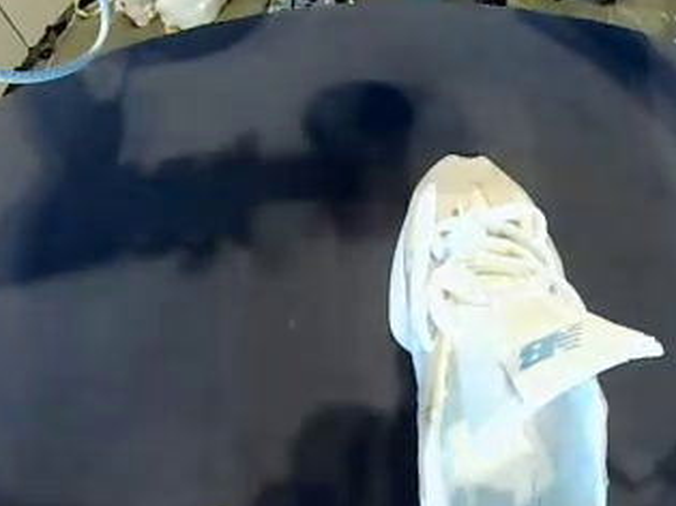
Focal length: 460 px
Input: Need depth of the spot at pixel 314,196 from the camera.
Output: Close to 342 mm.
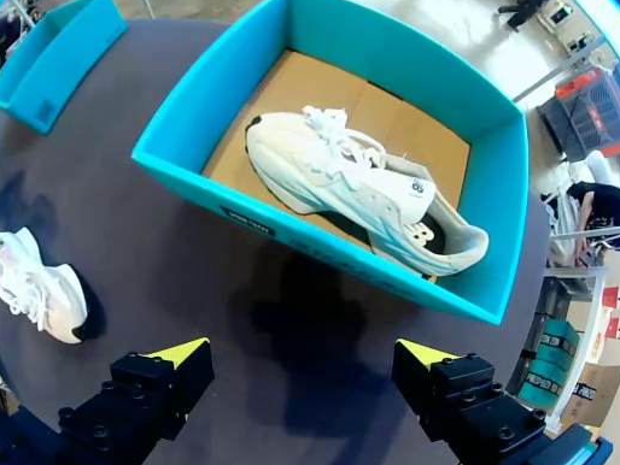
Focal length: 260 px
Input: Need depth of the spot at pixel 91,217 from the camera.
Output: Close to 275 mm.
